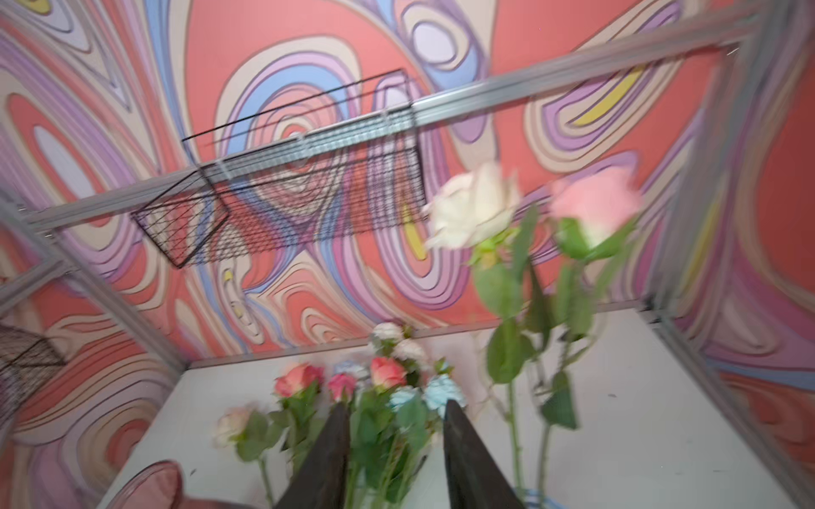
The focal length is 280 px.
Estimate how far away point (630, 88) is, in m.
0.407
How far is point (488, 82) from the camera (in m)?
0.388
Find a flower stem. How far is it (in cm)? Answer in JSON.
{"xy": [261, 460], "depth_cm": 54.8}
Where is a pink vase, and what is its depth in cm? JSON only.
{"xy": [154, 490], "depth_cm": 36.2}
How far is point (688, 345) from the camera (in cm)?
52.5
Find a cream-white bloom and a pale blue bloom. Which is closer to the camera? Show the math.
Cream-white bloom: pixel (471, 209), depth: about 21.7 cm
Pale blue bloom: pixel (442, 389), depth: about 44.3 cm
Depths: 21.7 < 44.3
Answer: cream-white bloom
